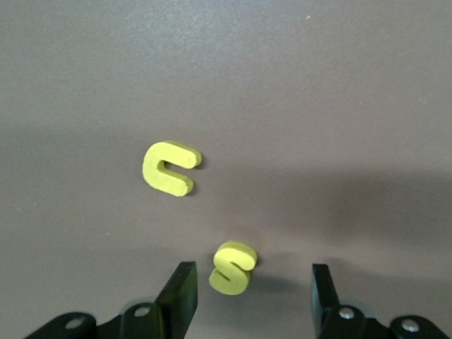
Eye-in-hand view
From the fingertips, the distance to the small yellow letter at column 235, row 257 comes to 1.5cm.
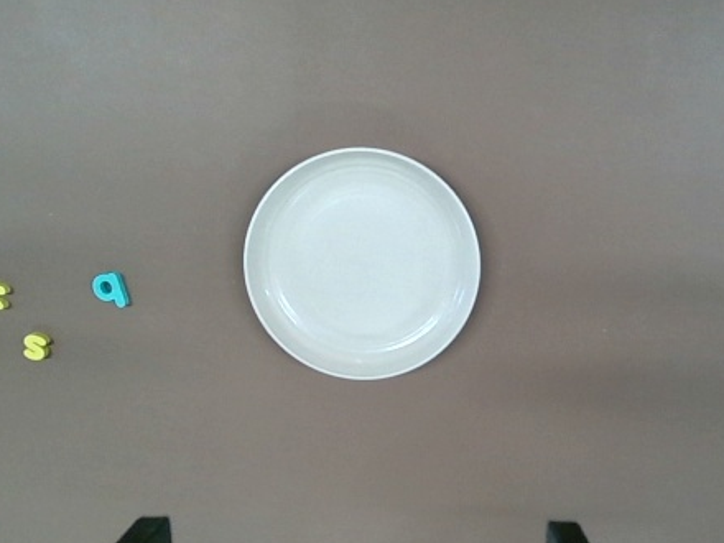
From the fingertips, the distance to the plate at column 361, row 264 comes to 40.3cm.
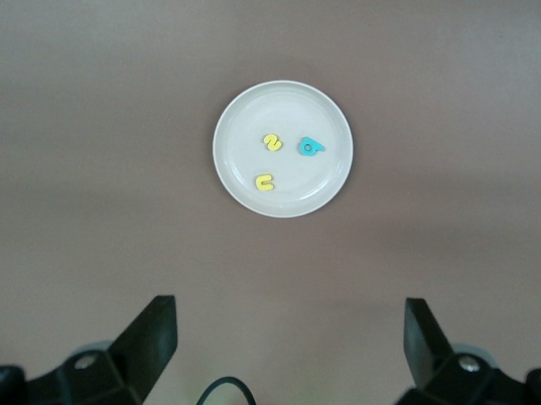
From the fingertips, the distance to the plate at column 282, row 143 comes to 42.1cm.
